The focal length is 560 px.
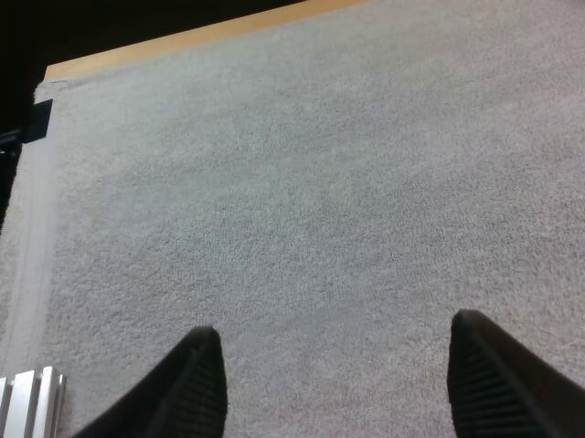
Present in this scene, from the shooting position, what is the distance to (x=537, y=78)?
1.286ft

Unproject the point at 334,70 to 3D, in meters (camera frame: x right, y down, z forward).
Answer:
(0.023, -0.126, 0.445)

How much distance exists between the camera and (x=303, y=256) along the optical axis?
0.328 metres

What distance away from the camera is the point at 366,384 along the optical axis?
26.8cm

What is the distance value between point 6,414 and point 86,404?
0.040 metres

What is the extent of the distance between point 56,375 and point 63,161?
192 millimetres

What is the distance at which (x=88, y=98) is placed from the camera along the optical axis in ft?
1.598

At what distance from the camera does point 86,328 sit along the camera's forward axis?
32.1cm

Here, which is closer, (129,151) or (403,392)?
(403,392)

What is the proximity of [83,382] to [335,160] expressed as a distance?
0.205 metres

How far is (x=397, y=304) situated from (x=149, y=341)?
13.7cm

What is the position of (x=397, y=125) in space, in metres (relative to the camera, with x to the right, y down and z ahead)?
(0.064, -0.073, 0.389)

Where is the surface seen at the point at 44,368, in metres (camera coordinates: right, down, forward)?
(-0.143, 0.076, 0.307)

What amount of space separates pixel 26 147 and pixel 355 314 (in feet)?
1.046

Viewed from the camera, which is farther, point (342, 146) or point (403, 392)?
point (342, 146)

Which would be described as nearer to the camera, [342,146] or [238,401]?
[238,401]

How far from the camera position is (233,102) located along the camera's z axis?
44.3cm

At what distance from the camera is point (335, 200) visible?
35.4 cm

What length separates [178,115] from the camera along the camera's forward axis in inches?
17.53

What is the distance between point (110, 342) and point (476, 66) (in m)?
0.315

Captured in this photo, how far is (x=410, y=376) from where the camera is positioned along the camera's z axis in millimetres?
268
